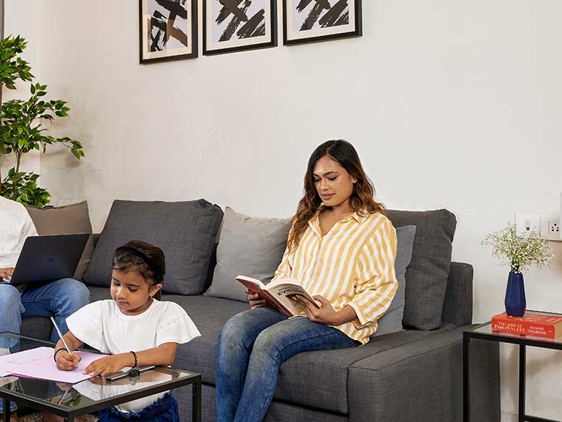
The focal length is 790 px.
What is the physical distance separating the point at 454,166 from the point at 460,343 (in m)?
0.77

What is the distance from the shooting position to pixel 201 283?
3.61 m

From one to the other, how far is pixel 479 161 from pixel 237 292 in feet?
3.74

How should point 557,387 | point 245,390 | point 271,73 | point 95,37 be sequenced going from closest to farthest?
point 245,390 → point 557,387 → point 271,73 → point 95,37

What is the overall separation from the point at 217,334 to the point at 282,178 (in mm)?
1112

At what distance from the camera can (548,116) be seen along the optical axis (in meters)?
3.03

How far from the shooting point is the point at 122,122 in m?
4.38

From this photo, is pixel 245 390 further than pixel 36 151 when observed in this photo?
No

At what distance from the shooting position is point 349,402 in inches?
95.2

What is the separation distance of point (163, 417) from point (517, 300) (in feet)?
4.14

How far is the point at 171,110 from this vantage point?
4170 mm

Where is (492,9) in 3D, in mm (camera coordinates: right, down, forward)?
(820, -783, 3137)

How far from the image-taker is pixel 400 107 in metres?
3.37

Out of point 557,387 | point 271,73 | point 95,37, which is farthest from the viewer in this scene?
point 95,37

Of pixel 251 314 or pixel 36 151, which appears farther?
pixel 36 151

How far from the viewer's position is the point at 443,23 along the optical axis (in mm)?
3252

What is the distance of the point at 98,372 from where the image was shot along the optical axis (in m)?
1.96

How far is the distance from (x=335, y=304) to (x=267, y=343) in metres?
0.29

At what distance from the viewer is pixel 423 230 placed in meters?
3.05

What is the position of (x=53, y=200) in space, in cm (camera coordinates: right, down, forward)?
(-138, -6, 474)

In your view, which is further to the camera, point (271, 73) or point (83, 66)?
point (83, 66)

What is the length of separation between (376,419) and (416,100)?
57.8 inches

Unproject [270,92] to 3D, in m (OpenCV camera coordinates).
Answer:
(-0.05, -0.56, 3.78)
